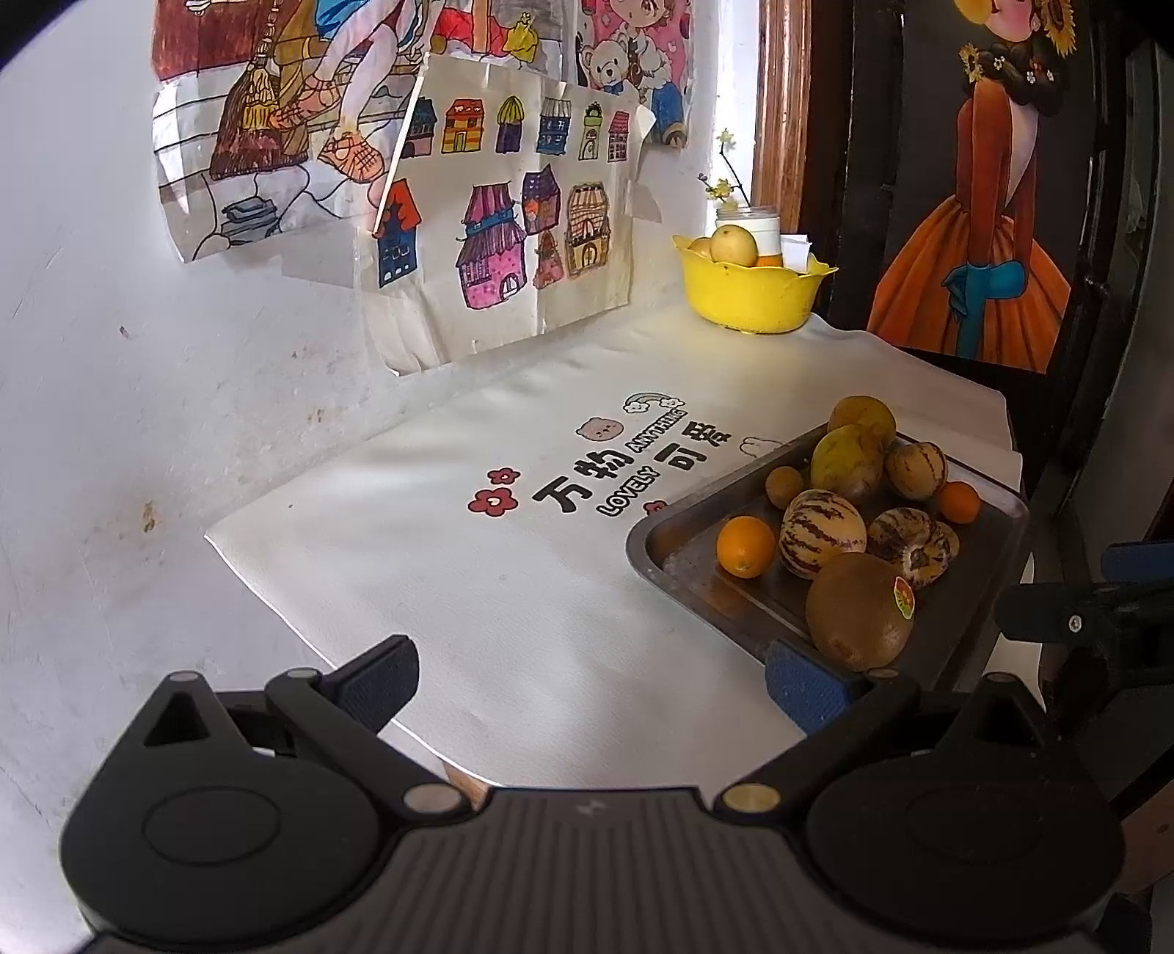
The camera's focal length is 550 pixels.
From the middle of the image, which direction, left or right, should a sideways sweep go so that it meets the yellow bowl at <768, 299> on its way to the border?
right
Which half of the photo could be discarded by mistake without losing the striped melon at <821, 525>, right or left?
left
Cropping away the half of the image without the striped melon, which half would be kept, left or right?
right
